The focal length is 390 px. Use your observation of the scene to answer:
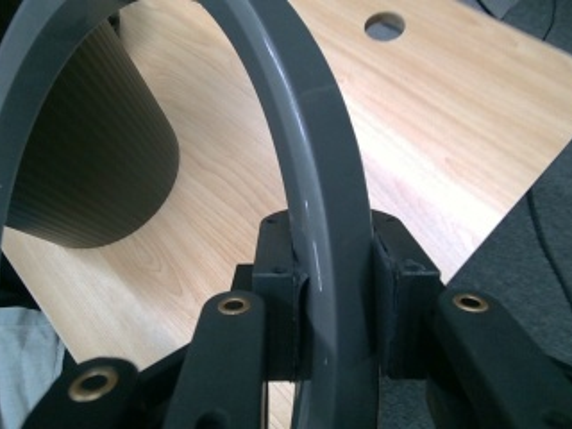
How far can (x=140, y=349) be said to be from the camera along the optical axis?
0.379 meters

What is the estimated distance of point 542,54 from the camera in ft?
1.419

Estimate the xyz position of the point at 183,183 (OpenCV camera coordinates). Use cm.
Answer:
(-11.6, -3.6, 44.3)

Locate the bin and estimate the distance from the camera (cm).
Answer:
[83,161], 31.4 cm

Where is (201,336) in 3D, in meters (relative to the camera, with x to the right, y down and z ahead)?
(-0.013, 0.019, 0.062)

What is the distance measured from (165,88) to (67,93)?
0.243 metres

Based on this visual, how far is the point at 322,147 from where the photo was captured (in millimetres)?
81

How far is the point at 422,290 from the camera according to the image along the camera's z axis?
7.2 cm

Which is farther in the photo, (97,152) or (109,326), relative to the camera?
(109,326)

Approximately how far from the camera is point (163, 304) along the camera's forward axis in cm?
39.3

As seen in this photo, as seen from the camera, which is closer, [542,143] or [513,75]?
[542,143]

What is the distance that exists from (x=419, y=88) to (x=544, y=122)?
134 millimetres

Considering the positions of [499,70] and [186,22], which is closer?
[499,70]

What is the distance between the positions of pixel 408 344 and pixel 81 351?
1.322ft

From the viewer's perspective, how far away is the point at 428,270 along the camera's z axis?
0.236 ft

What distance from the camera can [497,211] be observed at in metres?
0.374

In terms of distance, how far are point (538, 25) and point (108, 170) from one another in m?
1.444

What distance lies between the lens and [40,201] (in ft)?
1.030
